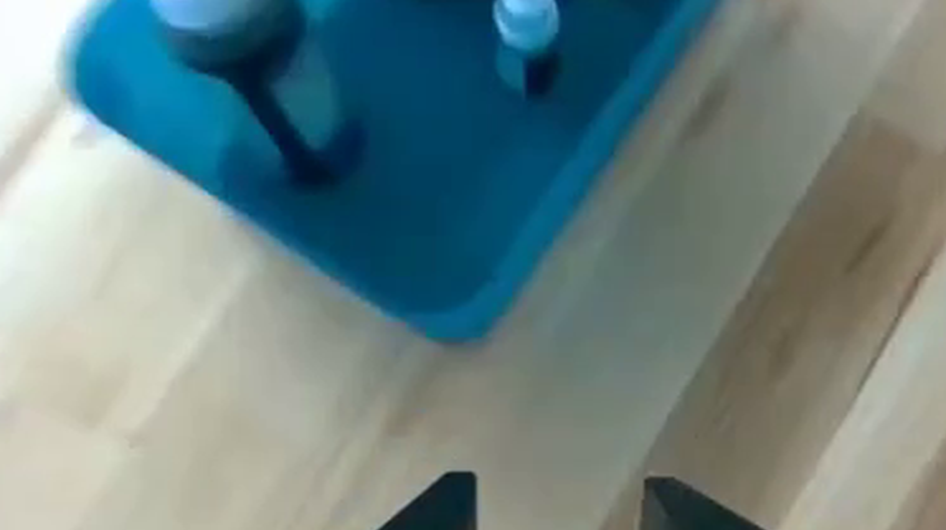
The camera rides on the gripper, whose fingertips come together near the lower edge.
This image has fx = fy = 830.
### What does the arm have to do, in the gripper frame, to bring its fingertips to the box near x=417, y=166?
Move the gripper 0.037 m to the left, 0.028 m up and 0.177 m forward.

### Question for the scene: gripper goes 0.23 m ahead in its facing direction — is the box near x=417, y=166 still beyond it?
no

